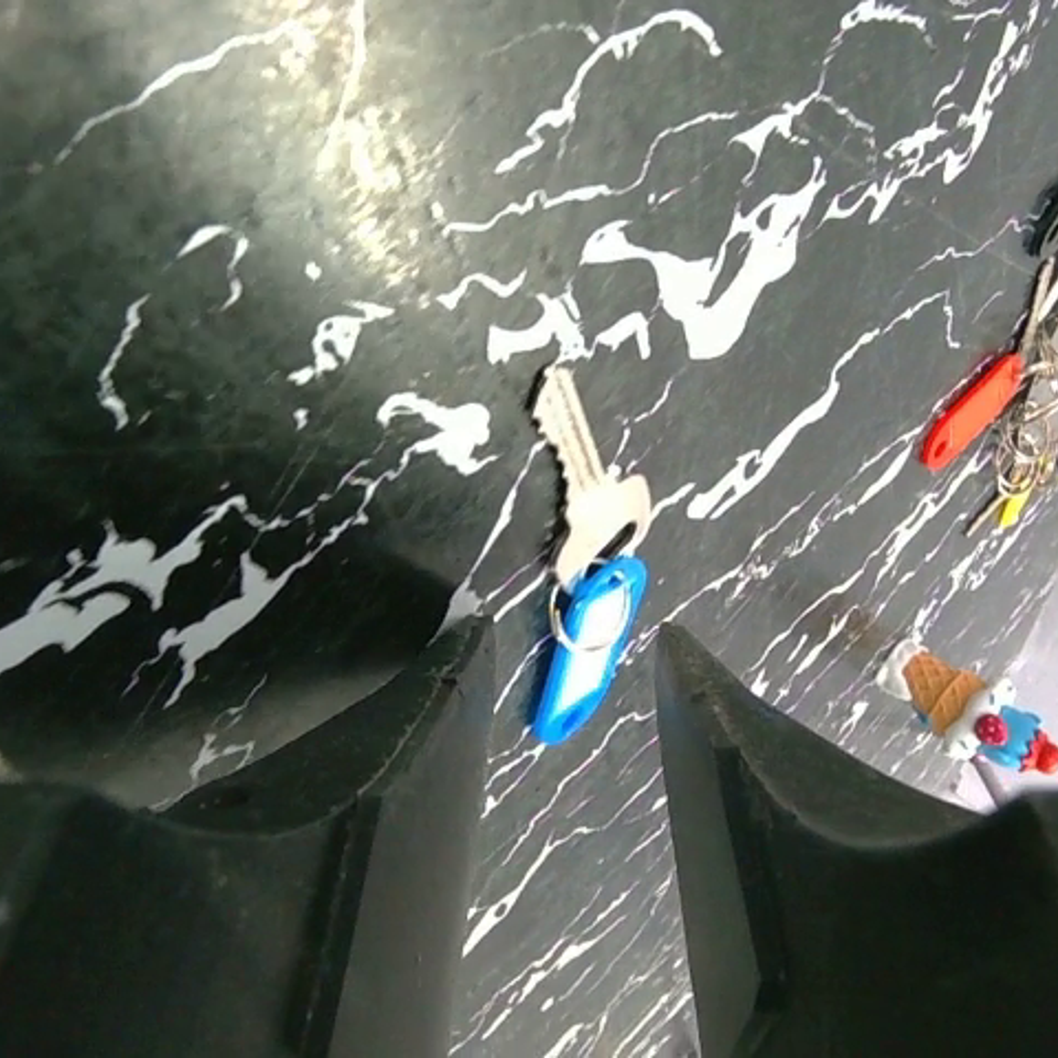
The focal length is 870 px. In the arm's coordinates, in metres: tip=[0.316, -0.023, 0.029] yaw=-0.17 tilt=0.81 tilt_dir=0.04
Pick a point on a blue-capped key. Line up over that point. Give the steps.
Blue-capped key: pixel (600, 616)
Going straight down, the gripper lands at: (520, 604)
Gap right in the picture ~ 0.016 m
Gap up in the picture ~ -0.012 m
Picture right, in the arm's axes = (cos(yaw), sin(yaw)) = (cos(-0.17), sin(-0.17)) = (0.986, -0.169)
Picture up, in the arm's axes = (-sin(yaw), cos(yaw)) = (0.169, 0.986)
Move = gap right * picture right + gap up * picture up = 0.016 * (0.986, -0.169) + (-0.012) * (0.169, 0.986) = (0.014, -0.015) m
New position = tip + move = (0.316, -0.023) + (0.014, -0.015) = (0.330, -0.038) m
Length of the move = sqrt(0.014**2 + (-0.015)**2) = 0.021 m
Lined up already (within 0.02 m)? 0.021 >= 0.02, so no
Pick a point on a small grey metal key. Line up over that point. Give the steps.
Small grey metal key: pixel (605, 508)
Going straight down, the gripper lands at: (520, 604)
Gap right in the picture ~ 0.019 m
Gap up in the picture ~ 0.011 m
Picture right, in the arm's axes = (cos(yaw), sin(yaw)) = (cos(-0.17), sin(-0.17)) = (0.986, -0.169)
Picture up, in the arm's axes = (-sin(yaw), cos(yaw)) = (0.169, 0.986)
Move = gap right * picture right + gap up * picture up = 0.019 * (0.986, -0.169) + 0.011 * (0.169, 0.986) = (0.021, 0.008) m
New position = tip + move = (0.316, -0.023) + (0.021, 0.008) = (0.337, -0.015) m
Length of the move = sqrt(0.021**2 + 0.008**2) = 0.022 m
Lined up already (within 0.02 m)? 0.022 >= 0.02, so no
